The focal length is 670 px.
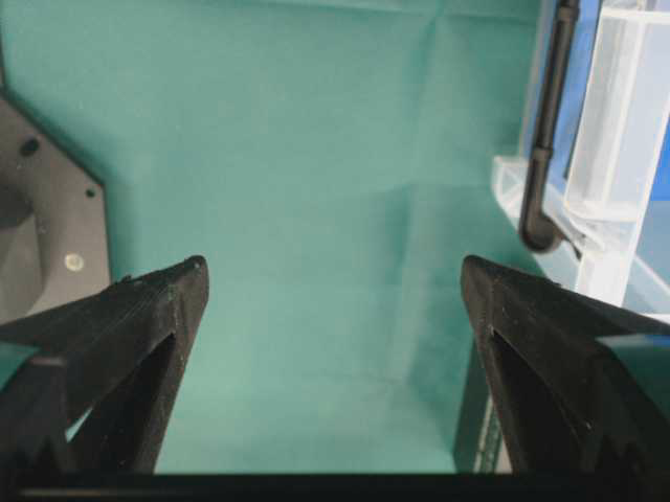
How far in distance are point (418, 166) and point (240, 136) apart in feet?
0.355

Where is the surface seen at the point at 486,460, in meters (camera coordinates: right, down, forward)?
(0.100, 0.133, 0.410)

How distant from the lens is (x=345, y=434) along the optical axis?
1.582ft

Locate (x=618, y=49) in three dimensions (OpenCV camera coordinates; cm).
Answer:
(10.0, -6.7, 22.5)

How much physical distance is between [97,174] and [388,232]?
18.0 cm

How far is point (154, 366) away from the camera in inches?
5.55

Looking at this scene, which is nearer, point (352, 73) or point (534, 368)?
point (534, 368)

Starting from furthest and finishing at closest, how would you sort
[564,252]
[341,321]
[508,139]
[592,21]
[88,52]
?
[341,321] → [508,139] → [88,52] → [564,252] → [592,21]

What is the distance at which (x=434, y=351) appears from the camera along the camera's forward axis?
0.456 metres

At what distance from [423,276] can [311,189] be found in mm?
94

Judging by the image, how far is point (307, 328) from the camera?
0.445 m

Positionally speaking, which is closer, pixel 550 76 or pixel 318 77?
pixel 550 76

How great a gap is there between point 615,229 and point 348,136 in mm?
184

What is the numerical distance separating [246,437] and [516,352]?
0.374 m

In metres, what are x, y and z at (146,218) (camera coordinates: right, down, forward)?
(-0.109, -0.017, 0.409)

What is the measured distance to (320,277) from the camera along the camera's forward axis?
430 mm

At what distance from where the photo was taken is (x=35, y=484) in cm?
9.2

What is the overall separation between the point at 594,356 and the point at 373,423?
15.60 inches

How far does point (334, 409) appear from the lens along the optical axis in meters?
0.473

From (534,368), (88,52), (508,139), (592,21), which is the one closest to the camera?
(534,368)

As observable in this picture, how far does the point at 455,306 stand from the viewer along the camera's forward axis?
0.443 meters

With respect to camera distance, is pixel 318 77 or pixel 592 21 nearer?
pixel 592 21

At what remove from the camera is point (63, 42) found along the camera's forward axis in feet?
1.205
